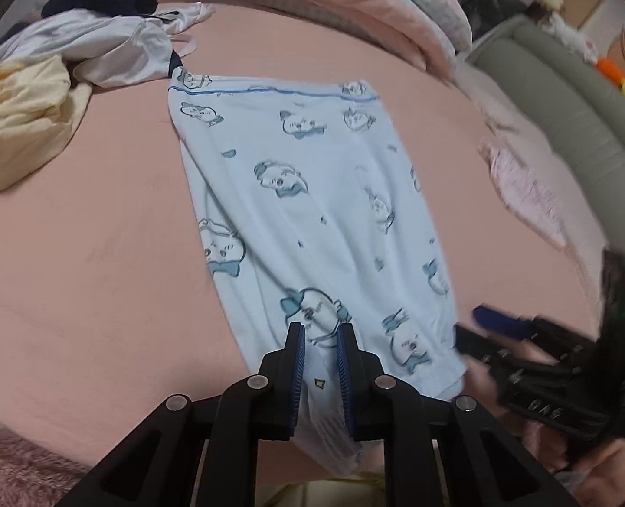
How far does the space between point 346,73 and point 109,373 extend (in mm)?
466

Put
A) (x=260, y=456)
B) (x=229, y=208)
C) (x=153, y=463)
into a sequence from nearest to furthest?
(x=153, y=463) < (x=260, y=456) < (x=229, y=208)

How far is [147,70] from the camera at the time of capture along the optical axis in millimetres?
202

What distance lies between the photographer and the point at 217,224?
152 mm

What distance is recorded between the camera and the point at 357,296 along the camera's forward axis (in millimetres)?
154

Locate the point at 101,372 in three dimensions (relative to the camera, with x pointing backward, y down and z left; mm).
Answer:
(-99, 61, 112)

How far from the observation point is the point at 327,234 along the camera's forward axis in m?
0.168

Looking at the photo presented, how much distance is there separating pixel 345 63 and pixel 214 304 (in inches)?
17.79

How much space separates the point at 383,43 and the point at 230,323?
0.764 meters

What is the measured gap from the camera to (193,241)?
15.3 cm

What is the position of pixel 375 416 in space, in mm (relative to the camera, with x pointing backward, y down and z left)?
(-67, 48, -18)

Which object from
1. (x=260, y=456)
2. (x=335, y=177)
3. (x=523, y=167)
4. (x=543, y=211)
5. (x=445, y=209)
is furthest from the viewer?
(x=523, y=167)

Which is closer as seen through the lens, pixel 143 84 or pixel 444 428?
pixel 444 428

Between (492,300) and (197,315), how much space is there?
26.2cm

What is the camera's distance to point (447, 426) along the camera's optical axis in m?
0.060

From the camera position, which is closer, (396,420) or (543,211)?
(396,420)

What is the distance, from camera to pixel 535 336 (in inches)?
6.00

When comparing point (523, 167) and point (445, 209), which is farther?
point (523, 167)

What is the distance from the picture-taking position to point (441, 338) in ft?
0.524

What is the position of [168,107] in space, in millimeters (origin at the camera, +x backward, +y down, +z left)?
(-200, -139, 136)

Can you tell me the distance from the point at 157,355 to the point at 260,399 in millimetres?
80

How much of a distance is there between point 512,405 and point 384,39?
0.786m

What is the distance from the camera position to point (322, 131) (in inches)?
8.80
